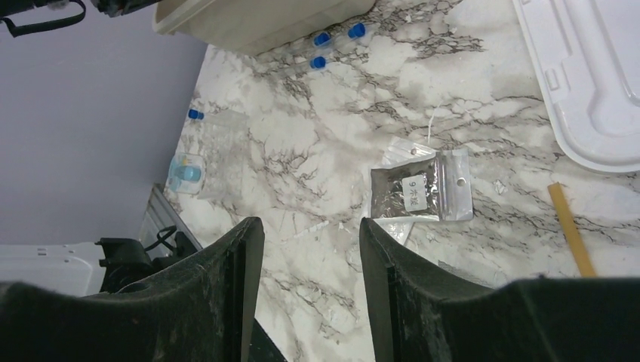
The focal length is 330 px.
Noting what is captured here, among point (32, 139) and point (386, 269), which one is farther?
point (32, 139)

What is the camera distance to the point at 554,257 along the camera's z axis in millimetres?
219

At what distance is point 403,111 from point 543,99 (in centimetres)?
11.5

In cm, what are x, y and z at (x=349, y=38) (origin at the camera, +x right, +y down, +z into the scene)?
(3.2, -16.8, 38.1)

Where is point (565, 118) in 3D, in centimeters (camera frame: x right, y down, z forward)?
(15.9, -4.2, 21.1)

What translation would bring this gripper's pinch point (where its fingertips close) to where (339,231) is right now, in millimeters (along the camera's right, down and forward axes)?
(24, 33, 203)

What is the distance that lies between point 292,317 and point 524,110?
1.036 ft

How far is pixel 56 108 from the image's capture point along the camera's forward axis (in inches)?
22.79

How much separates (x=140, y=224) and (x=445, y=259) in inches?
28.38

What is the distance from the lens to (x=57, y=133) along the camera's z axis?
594 mm

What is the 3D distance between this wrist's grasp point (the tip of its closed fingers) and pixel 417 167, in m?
0.169

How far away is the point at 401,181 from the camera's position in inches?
11.66

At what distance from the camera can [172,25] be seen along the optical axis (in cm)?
39.3

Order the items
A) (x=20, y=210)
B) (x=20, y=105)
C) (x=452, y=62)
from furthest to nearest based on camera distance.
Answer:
(x=20, y=210) > (x=20, y=105) > (x=452, y=62)

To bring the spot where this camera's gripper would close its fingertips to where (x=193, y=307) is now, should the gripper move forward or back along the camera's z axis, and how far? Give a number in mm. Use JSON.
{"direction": "back", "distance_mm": 79}

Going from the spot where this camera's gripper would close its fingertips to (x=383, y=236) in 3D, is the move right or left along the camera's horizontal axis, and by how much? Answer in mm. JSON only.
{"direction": "right", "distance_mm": 27}

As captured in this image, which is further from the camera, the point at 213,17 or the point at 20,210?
the point at 20,210

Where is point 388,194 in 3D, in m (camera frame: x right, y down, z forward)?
(0.061, 0.010, 0.303)

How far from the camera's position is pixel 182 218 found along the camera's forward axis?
0.627 metres

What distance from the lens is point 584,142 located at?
202 mm

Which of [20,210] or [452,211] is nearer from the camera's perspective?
[452,211]

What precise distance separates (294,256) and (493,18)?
1.022 ft

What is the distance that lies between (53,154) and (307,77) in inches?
20.46

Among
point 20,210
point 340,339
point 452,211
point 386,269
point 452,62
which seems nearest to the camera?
point 386,269

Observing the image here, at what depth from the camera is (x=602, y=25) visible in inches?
8.13

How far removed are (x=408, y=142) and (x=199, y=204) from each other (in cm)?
41.6

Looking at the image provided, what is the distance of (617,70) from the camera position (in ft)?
0.654
